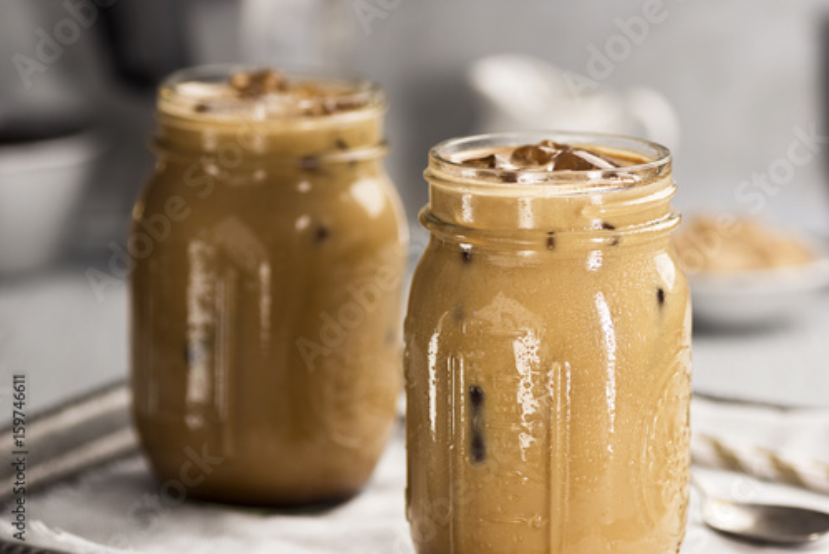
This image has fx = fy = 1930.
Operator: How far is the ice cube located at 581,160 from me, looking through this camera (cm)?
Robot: Close to 52.6 centimeters.
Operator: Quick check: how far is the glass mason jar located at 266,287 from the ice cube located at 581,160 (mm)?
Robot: Looks like 129 millimeters.
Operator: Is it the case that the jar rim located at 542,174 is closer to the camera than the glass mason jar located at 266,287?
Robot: Yes
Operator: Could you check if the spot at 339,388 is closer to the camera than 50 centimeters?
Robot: No
